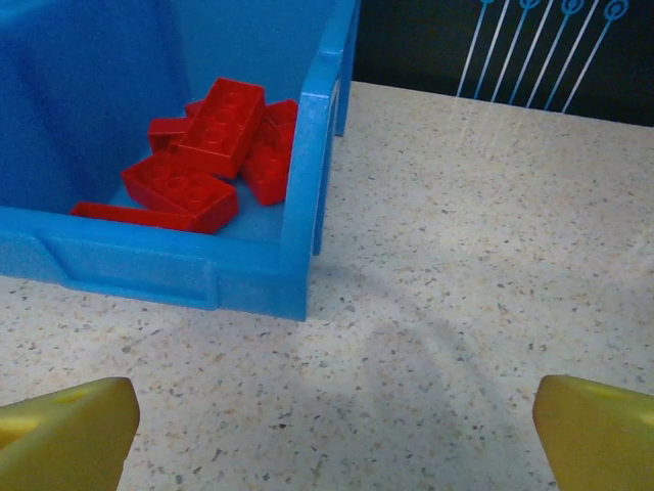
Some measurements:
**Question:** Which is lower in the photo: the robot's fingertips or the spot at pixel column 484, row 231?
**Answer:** The robot's fingertips are lower in the photo.

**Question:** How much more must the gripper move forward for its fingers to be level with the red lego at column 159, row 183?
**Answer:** Estimated 15.9 cm.

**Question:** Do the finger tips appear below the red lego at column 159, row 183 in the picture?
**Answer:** Yes.

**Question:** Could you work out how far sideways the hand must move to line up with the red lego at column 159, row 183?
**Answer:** Around 10.2 cm left.

